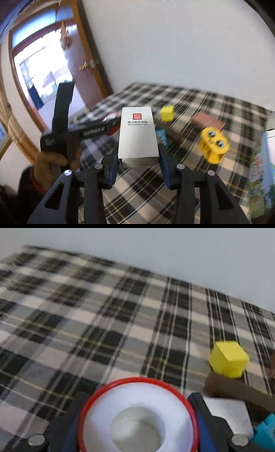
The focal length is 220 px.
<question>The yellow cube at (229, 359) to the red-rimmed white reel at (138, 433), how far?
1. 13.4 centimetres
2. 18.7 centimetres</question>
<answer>1.</answer>
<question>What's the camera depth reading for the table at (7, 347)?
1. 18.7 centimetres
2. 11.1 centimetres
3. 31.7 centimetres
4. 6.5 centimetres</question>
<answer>1.</answer>
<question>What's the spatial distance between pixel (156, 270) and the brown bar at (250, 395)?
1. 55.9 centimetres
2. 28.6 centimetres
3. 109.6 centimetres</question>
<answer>2.</answer>
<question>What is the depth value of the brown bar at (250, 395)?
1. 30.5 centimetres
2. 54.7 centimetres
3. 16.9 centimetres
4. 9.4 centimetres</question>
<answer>3.</answer>
